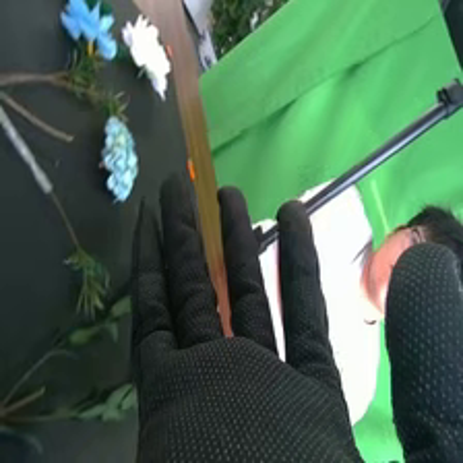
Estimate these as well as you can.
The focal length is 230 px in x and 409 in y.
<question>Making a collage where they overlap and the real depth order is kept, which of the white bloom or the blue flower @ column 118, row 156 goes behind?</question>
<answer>the white bloom</answer>
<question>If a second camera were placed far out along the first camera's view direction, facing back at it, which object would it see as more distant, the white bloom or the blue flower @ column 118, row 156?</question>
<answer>the blue flower</answer>
